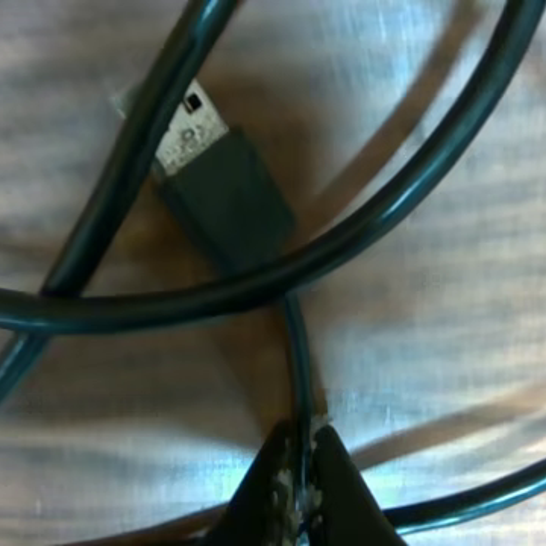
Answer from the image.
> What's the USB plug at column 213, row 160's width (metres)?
0.016 metres wide.
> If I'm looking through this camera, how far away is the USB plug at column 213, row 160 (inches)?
It's roughly 2.9 inches from the lens.
